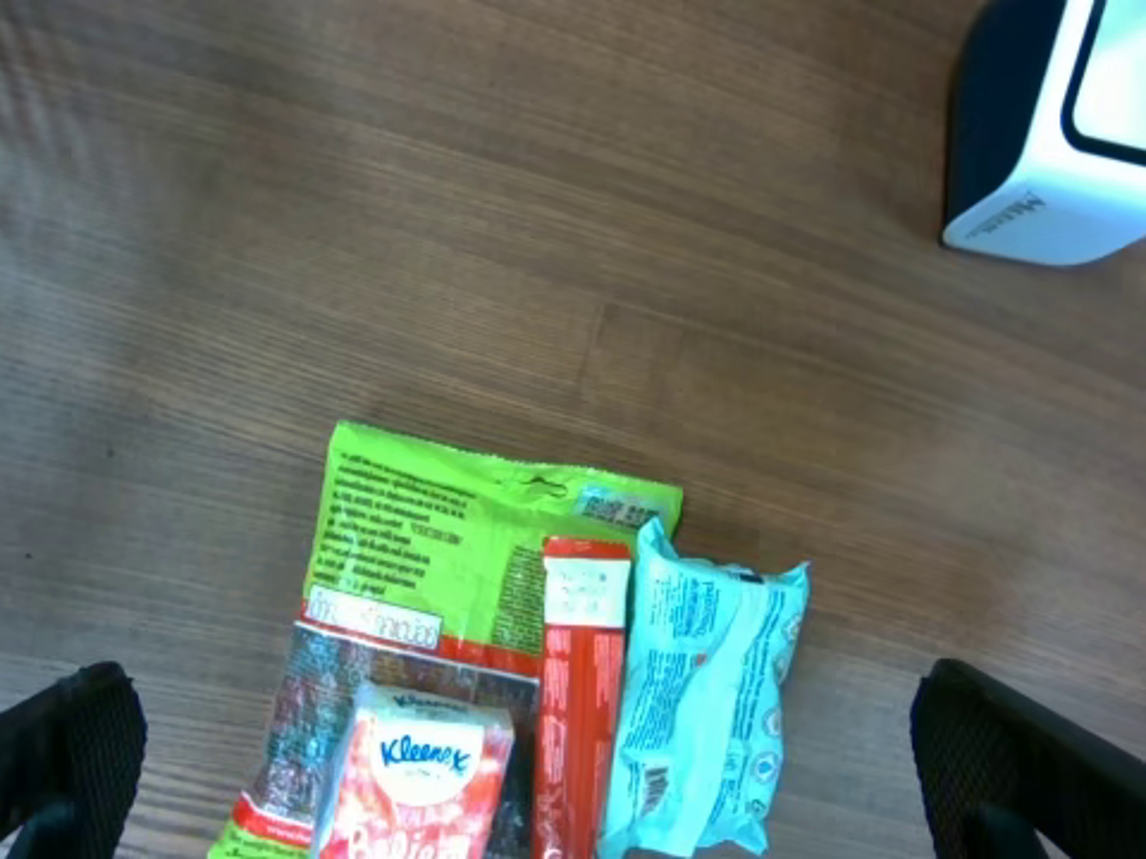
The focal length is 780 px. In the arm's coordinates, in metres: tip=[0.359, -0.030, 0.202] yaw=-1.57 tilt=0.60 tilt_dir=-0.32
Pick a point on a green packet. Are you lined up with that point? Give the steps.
Green packet: pixel (442, 514)
Spot straight below the gripper: (415, 579)
Gap right in the picture: about 0.009 m
Gap up in the picture: about 0.024 m
Picture right, in the arm's axes = (cos(yaw), sin(yaw)) = (cos(-1.57), sin(-1.57)) = (0.001, -1.000)
Picture up, in the arm's axes = (-sin(yaw), cos(yaw)) = (1.000, 0.001)
Move = gap right * picture right + gap up * picture up = 0.009 * (0.001, -1.000) + 0.024 * (1.000, 0.001) = (0.024, -0.009) m
Target = tip + move = (0.359, -0.030) + (0.024, -0.009) = (0.383, -0.039) m
Distance to move = sqrt(0.024^2 + (-0.009)^2) = 0.026 m
Lined up (within 0.02 m)? 0.026 >= 0.02, so no
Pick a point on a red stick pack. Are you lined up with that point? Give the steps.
Red stick pack: pixel (581, 654)
Spot straight below the gripper: (415, 579)
Gap right in the picture: about 0.060 m
Gap up in the picture: about -0.026 m
Picture right, in the arm's axes = (cos(yaw), sin(yaw)) = (cos(-1.57), sin(-1.57)) = (0.001, -1.000)
Picture up, in the arm's axes = (-sin(yaw), cos(yaw)) = (1.000, 0.001)
Move = gap right * picture right + gap up * picture up = 0.060 * (0.001, -1.000) + (-0.026) * (1.000, 0.001) = (-0.026, -0.060) m
Target = tip + move = (0.359, -0.030) + (-0.026, -0.060) = (0.333, -0.090) m
Distance to move = sqrt((-0.026)^2 + (-0.060)^2) = 0.065 m
Lined up (within 0.02 m)? 0.065 >= 0.02, so no
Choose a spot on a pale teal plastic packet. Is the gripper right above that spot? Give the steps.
Pale teal plastic packet: pixel (712, 612)
Spot straight below the gripper: (415, 579)
Gap right in the picture: about 0.109 m
Gap up in the picture: about -0.011 m
Picture right, in the arm's axes = (cos(yaw), sin(yaw)) = (cos(-1.57), sin(-1.57)) = (0.001, -1.000)
Picture up, in the arm's axes = (-sin(yaw), cos(yaw)) = (1.000, 0.001)
Move = gap right * picture right + gap up * picture up = 0.109 * (0.001, -1.000) + (-0.011) * (1.000, 0.001) = (-0.011, -0.109) m
Target = tip + move = (0.359, -0.030) + (-0.011, -0.109) = (0.348, -0.139) m
Distance to move = sqrt((-0.011)^2 + (-0.109)^2) = 0.110 m
Lined up (within 0.02 m)? 0.110 >= 0.02, so no
